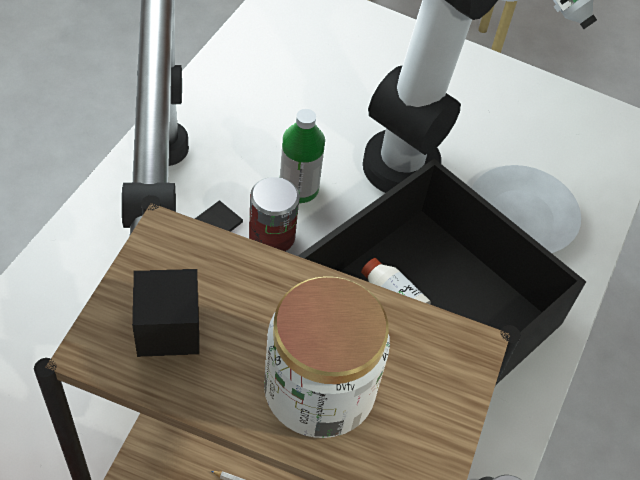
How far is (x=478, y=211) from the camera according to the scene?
1415mm

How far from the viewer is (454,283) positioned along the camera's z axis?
145.0 centimetres

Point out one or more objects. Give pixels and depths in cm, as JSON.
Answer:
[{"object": "block", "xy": [166, 312], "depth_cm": 66.0}, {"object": "jar", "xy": [325, 356], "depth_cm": 59.4}]

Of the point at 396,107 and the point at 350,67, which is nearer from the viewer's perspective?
the point at 396,107

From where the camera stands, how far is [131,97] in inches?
103.50

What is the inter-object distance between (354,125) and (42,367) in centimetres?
103.5

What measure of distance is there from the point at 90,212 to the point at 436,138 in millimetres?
562

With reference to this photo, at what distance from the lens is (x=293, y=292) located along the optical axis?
0.62 meters

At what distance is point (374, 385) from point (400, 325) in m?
0.11

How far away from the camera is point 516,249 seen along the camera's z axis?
1395 mm

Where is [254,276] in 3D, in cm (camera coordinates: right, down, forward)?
(-5.2, 2.9, 74.0)

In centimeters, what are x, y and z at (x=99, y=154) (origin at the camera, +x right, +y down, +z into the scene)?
(-59.5, -23.1, 249.7)

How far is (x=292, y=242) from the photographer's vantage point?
1.46m

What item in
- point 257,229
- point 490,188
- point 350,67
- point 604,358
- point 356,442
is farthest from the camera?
point 604,358

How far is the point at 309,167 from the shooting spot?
1.45 m

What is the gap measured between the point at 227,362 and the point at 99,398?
2.148 ft

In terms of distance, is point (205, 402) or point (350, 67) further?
point (350, 67)

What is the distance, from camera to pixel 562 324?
4.677 feet
